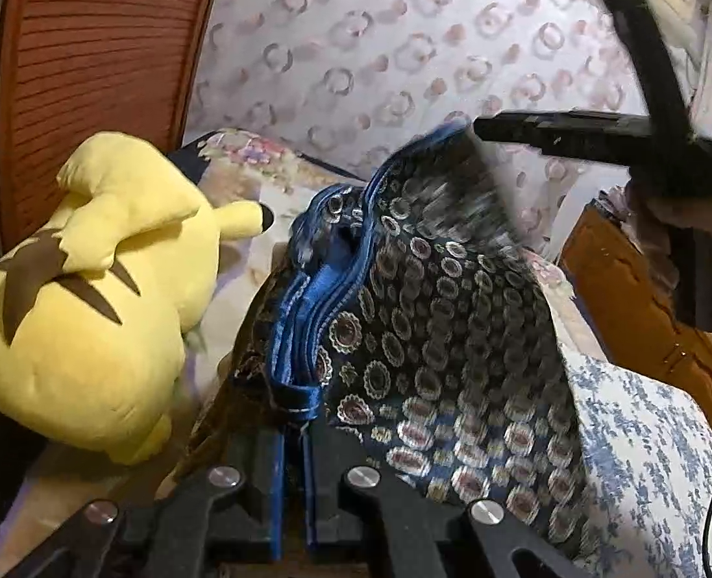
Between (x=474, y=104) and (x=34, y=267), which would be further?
(x=474, y=104)

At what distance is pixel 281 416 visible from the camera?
0.099 metres

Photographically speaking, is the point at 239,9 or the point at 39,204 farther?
the point at 239,9

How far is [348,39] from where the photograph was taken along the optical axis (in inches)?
65.73

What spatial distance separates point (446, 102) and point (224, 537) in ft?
6.902

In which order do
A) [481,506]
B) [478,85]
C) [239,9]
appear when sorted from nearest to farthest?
[481,506] → [239,9] → [478,85]

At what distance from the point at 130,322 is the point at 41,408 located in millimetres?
114

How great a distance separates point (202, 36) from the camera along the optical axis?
35.30 inches

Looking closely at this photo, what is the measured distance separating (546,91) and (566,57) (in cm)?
24.7

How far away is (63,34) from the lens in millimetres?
389

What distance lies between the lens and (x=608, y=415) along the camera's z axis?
0.324 m

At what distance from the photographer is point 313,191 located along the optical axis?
1203mm

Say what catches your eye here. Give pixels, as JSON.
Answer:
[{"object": "blue-and-white floral bedsheet", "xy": [655, 449]}, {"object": "bright blue ribbed waistband", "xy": [303, 338]}]

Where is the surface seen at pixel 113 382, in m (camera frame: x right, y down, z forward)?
(-0.189, 0.074, 0.267)

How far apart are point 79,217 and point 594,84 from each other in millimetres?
2381

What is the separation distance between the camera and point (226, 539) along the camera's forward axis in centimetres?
6.1

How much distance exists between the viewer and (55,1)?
333 mm

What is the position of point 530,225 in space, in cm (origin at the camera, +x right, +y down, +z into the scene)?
(101.8, -36.3, 214.2)
